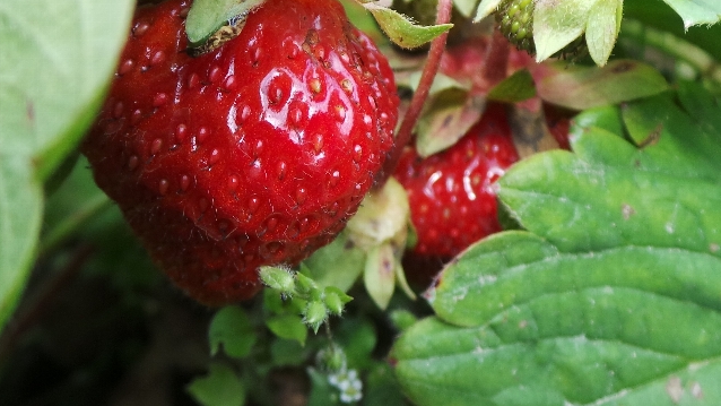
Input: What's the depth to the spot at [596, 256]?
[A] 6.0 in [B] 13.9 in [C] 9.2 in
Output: [A] 6.0 in
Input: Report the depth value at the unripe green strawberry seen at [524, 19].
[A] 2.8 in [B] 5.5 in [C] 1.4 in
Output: [B] 5.5 in
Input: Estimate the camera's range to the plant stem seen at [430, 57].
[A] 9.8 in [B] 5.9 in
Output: [B] 5.9 in
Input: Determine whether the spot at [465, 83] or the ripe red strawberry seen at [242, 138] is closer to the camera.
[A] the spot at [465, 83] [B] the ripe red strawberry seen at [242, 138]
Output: [B] the ripe red strawberry seen at [242, 138]
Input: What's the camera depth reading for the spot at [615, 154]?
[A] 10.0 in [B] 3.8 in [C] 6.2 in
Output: [C] 6.2 in
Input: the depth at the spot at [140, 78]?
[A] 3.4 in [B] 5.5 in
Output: [B] 5.5 in
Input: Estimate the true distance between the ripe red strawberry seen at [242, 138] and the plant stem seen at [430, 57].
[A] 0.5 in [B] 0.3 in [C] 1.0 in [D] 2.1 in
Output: [C] 1.0 in
